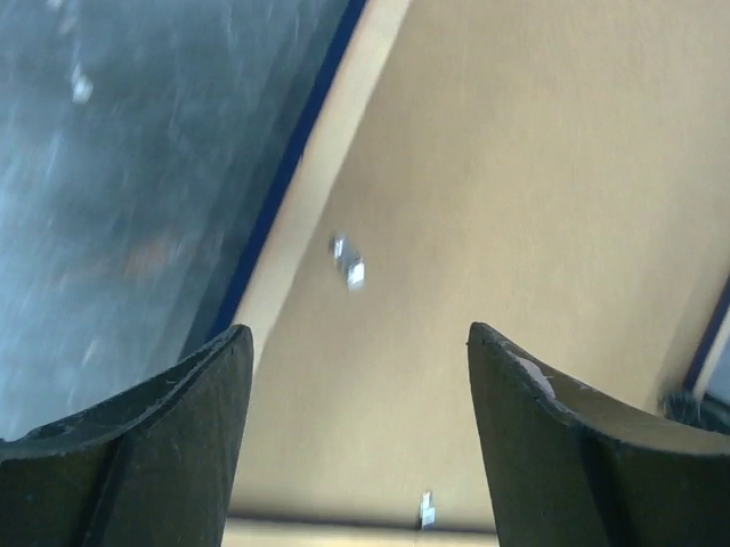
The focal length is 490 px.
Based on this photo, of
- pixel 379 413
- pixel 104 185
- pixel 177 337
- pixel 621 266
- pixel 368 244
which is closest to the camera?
pixel 104 185

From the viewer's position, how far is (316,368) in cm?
20.6

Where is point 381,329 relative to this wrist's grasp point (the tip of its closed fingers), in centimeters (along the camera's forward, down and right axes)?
(6.8, 0.6, 0.9)

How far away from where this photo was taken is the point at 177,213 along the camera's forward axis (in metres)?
0.167

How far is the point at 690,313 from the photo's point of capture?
34.1cm

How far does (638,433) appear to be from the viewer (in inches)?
2.75

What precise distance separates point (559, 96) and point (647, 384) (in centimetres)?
21.4

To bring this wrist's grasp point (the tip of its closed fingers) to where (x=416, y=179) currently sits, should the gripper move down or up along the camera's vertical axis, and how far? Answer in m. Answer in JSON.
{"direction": "up", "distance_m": 0.059}

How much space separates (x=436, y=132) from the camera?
0.677ft

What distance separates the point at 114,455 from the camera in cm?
6.7

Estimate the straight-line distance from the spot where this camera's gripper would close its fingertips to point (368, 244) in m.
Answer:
0.063

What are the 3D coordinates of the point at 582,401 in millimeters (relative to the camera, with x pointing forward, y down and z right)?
(88, 23, 39)

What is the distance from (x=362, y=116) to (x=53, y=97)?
10.2 centimetres

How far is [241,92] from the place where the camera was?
169 millimetres

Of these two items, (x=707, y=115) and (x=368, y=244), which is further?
(x=707, y=115)

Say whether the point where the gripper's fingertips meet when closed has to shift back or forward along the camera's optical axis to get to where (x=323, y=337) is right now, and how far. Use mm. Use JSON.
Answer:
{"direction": "forward", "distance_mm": 55}

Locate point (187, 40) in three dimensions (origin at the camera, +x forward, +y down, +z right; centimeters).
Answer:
(15.7, -7.5, -5.7)

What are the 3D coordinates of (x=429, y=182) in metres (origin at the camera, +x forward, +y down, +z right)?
(0.210, -0.039, 0.027)

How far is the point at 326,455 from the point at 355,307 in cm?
6.9

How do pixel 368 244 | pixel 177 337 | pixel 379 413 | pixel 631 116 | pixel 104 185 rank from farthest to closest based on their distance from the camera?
pixel 631 116 > pixel 379 413 > pixel 368 244 > pixel 177 337 > pixel 104 185

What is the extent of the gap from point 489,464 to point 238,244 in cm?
11.2

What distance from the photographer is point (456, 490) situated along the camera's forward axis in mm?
264

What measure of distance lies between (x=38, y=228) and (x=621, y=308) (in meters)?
0.299

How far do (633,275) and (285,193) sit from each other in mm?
228

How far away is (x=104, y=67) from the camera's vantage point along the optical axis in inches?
5.83

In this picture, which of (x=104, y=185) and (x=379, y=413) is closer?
(x=104, y=185)

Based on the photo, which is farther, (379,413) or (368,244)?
(379,413)
